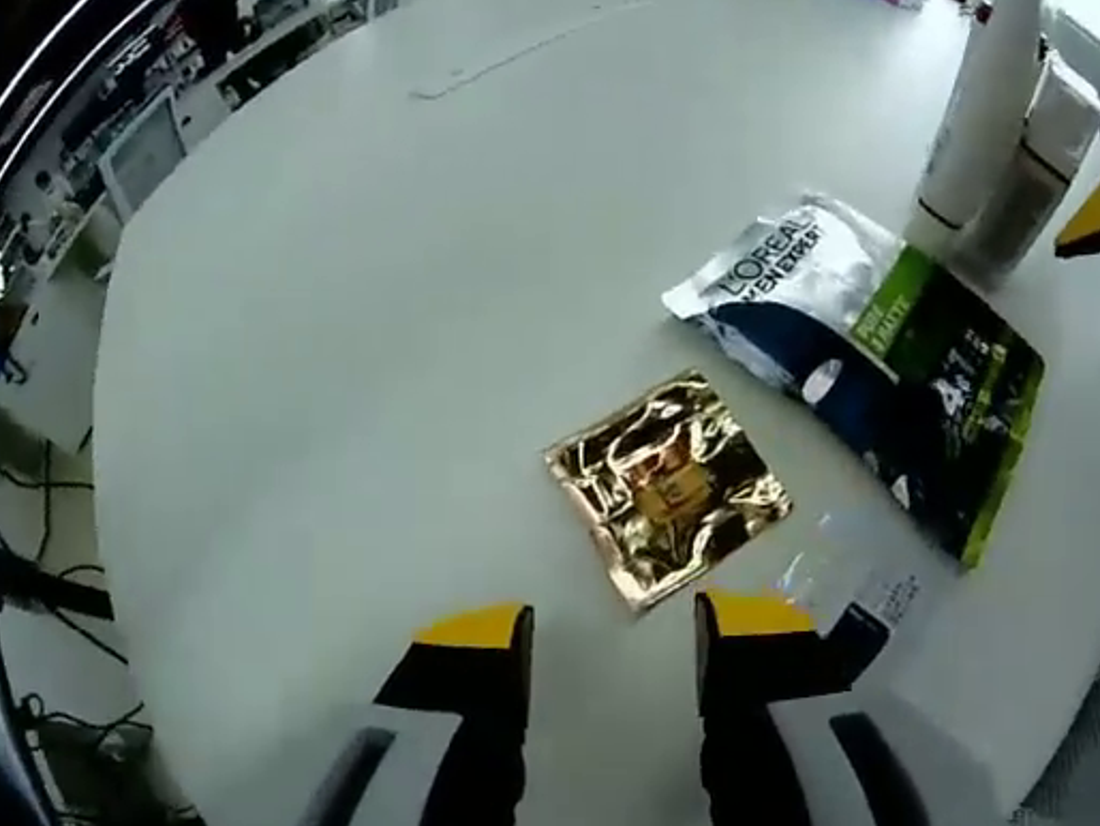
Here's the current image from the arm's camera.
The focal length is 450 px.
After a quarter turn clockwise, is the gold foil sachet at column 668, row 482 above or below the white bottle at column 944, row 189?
Above.

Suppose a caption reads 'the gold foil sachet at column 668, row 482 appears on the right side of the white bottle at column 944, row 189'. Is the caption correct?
No.

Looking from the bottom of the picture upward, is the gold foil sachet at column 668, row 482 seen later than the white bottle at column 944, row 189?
No.

